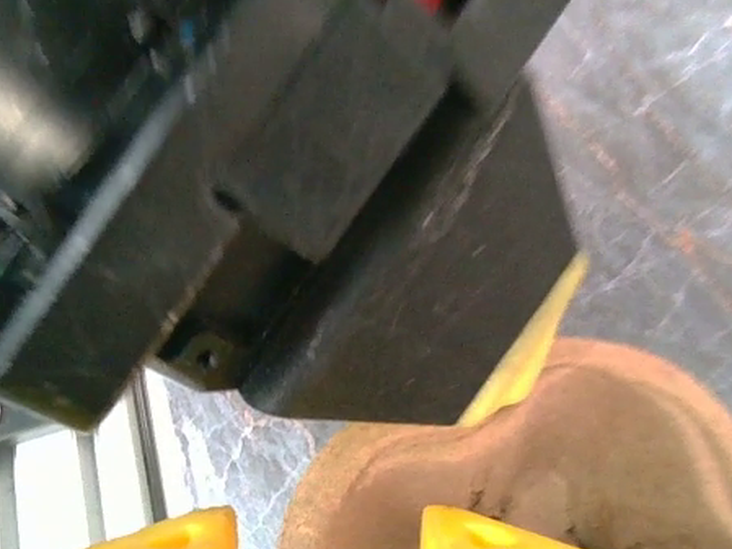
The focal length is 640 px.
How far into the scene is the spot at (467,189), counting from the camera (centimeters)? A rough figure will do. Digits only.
9
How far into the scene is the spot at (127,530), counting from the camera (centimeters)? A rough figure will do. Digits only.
20
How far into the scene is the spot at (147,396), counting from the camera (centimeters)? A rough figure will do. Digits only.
21
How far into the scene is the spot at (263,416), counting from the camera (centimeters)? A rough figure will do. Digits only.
21
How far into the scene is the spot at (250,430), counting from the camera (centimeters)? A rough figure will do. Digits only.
21
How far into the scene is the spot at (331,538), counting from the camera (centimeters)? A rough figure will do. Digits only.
13
